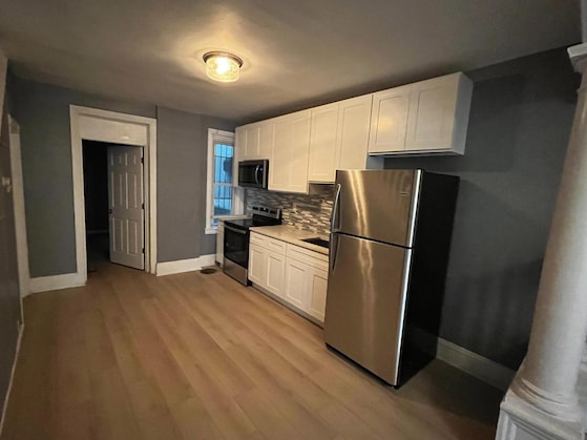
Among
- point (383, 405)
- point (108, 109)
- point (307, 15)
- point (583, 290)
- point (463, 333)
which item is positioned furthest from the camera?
point (108, 109)

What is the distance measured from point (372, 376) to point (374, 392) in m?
0.18

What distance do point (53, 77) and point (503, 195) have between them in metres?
4.47

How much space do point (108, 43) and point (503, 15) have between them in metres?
2.62

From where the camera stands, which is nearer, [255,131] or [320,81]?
[320,81]

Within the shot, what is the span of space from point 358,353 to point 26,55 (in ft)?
12.7

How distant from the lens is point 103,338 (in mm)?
2442

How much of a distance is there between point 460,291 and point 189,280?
3319mm

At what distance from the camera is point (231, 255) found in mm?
4171

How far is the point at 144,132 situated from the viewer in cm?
380

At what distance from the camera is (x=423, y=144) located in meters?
2.33

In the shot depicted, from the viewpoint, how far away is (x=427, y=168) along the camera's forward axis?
8.67 ft

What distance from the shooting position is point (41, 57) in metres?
2.29

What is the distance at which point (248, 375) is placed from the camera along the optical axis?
2152mm

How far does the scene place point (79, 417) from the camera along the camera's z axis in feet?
5.38

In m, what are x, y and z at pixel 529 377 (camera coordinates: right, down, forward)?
(1.20, 0.80, 1.49)

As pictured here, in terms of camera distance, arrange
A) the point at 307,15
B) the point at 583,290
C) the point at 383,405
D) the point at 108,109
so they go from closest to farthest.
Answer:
the point at 583,290, the point at 307,15, the point at 383,405, the point at 108,109

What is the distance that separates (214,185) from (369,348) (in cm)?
338

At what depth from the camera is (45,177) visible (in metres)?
3.12

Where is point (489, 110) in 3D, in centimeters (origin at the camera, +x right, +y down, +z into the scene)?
(154, -87, 227)

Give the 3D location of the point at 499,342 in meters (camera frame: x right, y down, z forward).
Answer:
(1.62, 0.97, 2.30)

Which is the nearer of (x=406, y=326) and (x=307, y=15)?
(x=307, y=15)

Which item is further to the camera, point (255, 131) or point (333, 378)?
point (255, 131)
